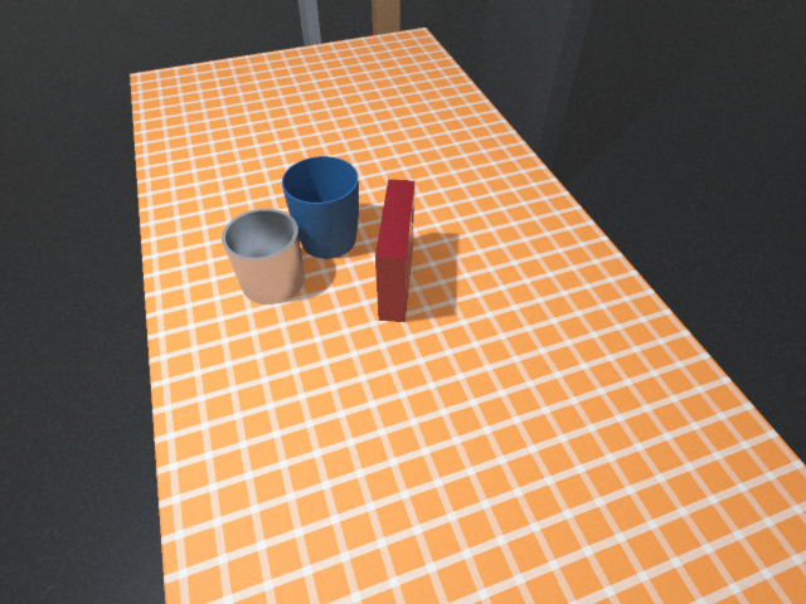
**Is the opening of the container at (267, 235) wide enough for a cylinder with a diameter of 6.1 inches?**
no

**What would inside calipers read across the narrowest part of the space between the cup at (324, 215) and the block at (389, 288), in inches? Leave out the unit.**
1.4

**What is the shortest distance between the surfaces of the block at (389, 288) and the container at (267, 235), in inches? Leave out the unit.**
3.7

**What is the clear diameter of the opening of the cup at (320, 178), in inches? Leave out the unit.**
3.4

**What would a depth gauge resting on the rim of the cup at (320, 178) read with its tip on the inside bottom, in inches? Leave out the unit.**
3.6

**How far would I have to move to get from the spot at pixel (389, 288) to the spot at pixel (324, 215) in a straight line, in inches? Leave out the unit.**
4.8

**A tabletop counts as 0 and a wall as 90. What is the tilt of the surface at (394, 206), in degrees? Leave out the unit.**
0

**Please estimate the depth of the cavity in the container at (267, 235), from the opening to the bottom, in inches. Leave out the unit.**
2.8

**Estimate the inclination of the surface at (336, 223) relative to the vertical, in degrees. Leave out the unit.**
4

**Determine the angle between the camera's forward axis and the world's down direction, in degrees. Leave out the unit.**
40

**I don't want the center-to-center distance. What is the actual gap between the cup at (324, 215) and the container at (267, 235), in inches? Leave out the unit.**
0.4

